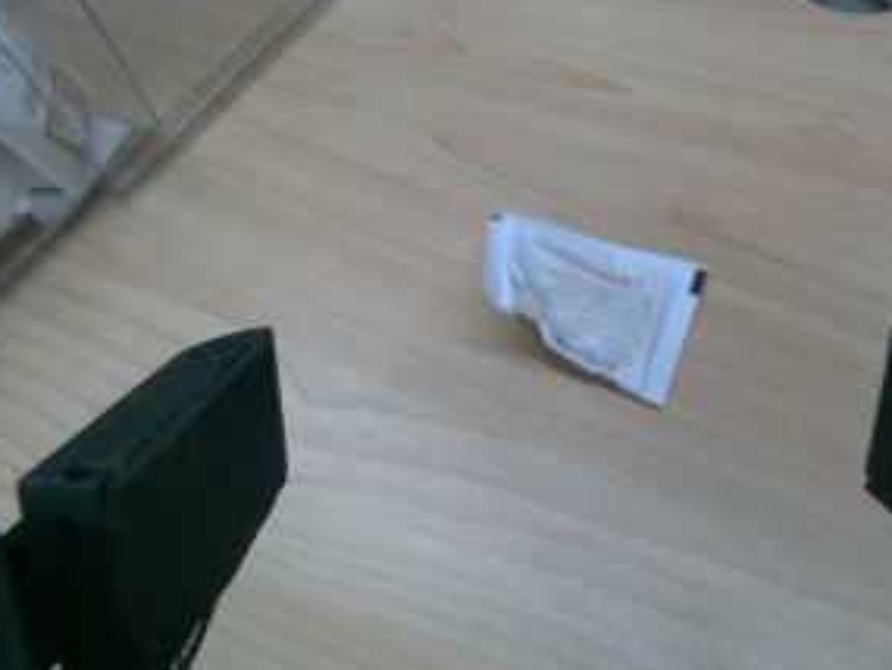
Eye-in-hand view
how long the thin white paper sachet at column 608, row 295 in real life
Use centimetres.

6.1 centimetres.

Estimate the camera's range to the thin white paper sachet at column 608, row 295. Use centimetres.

20.1 centimetres.

